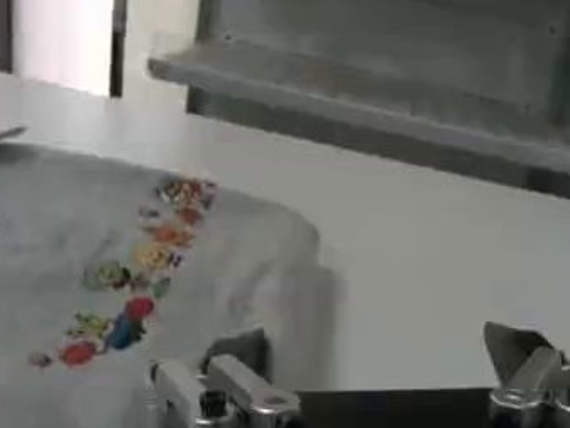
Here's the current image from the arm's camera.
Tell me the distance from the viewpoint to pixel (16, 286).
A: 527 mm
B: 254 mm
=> B: 254 mm
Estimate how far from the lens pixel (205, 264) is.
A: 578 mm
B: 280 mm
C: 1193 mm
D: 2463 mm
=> B: 280 mm
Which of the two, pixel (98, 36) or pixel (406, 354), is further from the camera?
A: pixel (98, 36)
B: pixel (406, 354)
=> A: pixel (98, 36)
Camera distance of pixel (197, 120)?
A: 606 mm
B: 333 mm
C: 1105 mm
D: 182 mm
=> A: 606 mm
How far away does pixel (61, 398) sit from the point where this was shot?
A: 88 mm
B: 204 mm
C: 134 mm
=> B: 204 mm
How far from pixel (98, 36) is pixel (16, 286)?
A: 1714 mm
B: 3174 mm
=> A: 1714 mm
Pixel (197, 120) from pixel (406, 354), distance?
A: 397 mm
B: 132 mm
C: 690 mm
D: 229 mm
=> A: 397 mm
